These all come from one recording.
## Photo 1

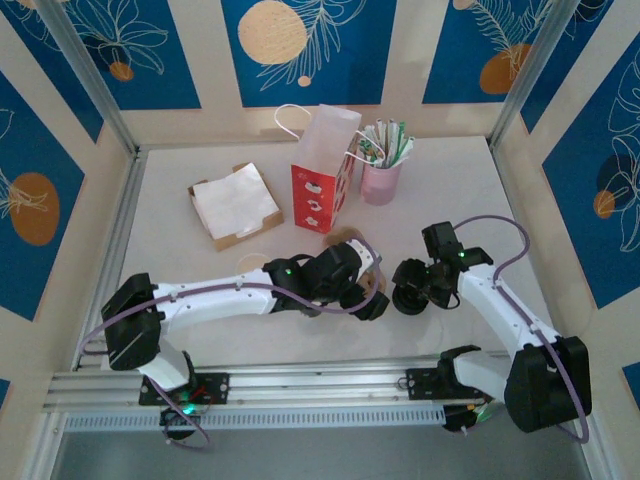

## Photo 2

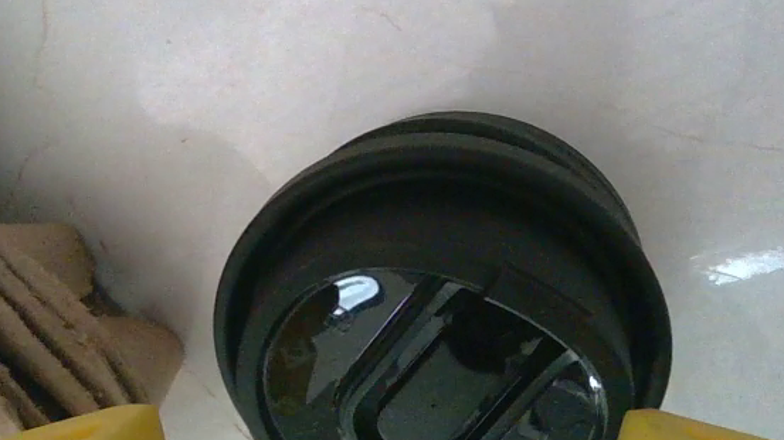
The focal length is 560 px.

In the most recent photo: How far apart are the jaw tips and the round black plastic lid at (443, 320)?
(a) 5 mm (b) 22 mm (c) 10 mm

b

